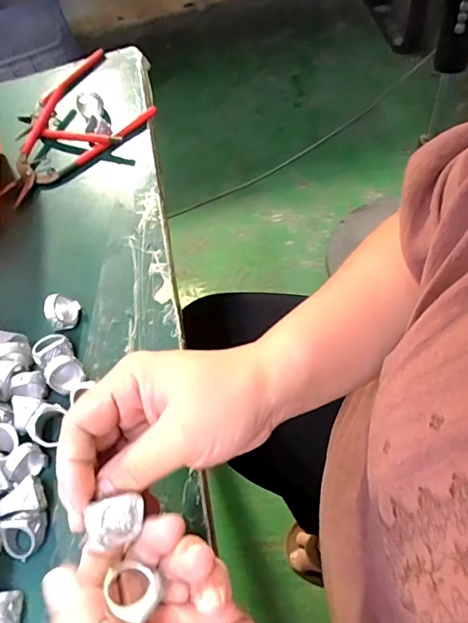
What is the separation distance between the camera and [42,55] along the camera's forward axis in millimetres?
1402

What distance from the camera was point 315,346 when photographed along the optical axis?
0.836 feet

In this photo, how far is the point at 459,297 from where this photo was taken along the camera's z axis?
0.206m

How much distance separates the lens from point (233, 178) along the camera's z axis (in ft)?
5.101

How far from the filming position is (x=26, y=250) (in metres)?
0.407

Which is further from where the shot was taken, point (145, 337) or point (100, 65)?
point (100, 65)

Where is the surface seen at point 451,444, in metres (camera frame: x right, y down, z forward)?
(0.089, 0.055, 0.190)

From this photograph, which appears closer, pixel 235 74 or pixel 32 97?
pixel 32 97

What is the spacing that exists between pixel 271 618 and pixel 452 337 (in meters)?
0.886

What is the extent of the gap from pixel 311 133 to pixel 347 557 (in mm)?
1482

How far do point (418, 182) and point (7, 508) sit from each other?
0.326 metres

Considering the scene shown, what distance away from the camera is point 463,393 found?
0.191 metres

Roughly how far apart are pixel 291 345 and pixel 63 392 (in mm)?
172

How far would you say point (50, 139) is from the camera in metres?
0.467

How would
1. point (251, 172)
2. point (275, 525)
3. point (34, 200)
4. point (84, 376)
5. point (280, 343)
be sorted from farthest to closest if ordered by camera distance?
point (251, 172) → point (275, 525) → point (34, 200) → point (84, 376) → point (280, 343)

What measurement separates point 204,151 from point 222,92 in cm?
27.7

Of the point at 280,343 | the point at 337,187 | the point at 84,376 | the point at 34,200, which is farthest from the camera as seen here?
the point at 337,187

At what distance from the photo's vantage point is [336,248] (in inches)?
48.63

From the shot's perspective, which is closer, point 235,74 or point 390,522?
point 390,522

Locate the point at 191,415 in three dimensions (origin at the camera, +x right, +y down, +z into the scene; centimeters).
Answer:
(-2.0, 4.9, 21.8)

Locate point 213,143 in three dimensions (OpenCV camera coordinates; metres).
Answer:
(-0.069, -0.573, 1.540)

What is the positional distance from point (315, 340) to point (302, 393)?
0.030 m

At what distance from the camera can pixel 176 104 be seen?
169.1 cm
